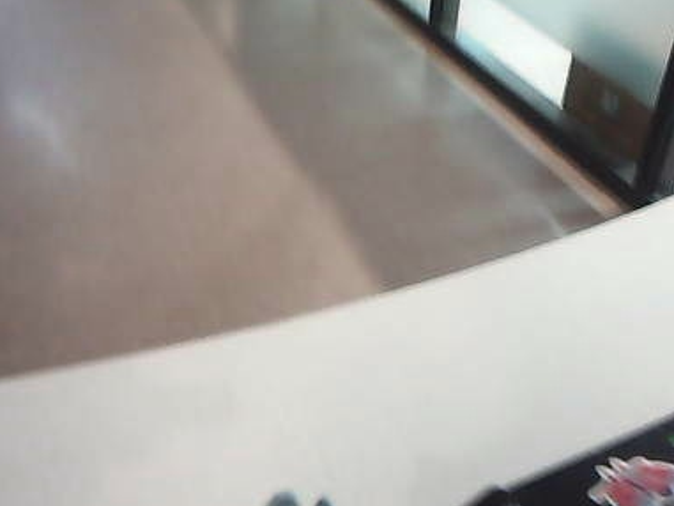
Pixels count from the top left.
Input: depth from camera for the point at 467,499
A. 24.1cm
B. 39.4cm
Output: B.
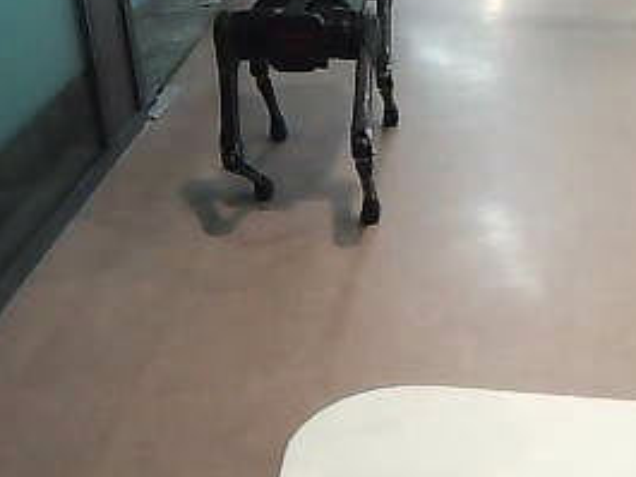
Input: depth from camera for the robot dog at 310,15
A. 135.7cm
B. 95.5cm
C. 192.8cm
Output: C.
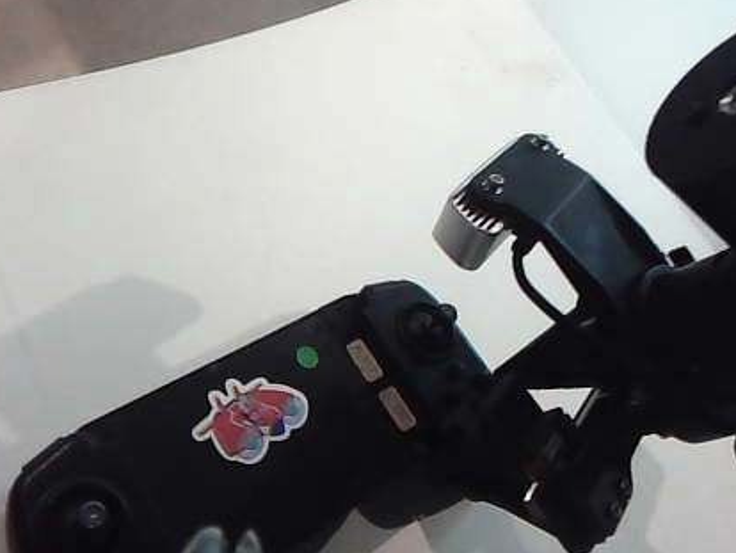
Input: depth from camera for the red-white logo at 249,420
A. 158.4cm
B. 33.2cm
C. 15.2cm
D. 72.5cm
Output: B.
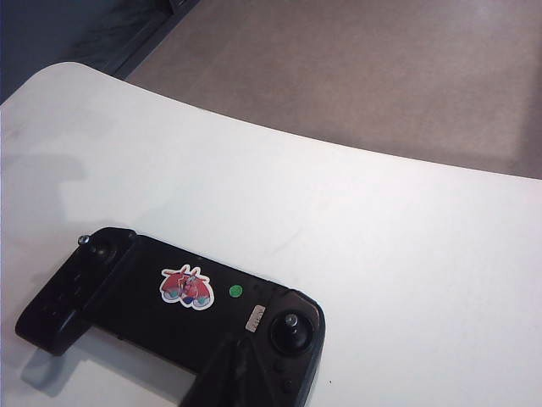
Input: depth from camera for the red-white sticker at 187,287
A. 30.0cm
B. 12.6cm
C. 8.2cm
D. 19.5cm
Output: A.
